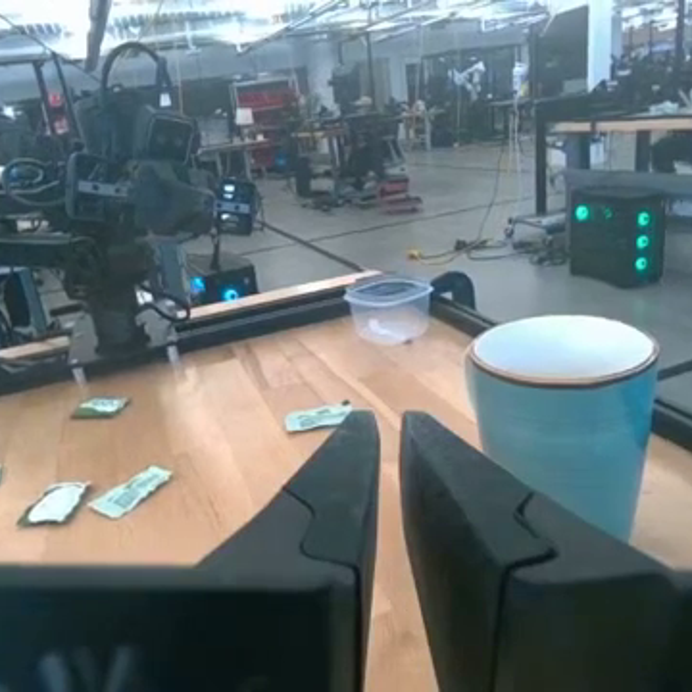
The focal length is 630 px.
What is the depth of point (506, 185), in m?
4.761
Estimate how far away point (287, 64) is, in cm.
488.6
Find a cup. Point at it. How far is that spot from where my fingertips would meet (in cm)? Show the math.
Where the fingertips would meet: at (385, 451), depth ≈ 10.9 cm
Cup: at (562, 368), depth ≈ 30.7 cm
Ahead = object depth - fingertip depth = 30.7 - 10.9 = 19.8 cm
Right of the fingertips ≈ 10.7 cm
Down from the fingertips ≈ -0.7 cm
Total distance = sqrt(ahead^2 + right^2 + down^2) = sqrt(19.8^2 + 10.7^2 + (-0.7)^2) = 22.5 cm
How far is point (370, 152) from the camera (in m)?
5.096
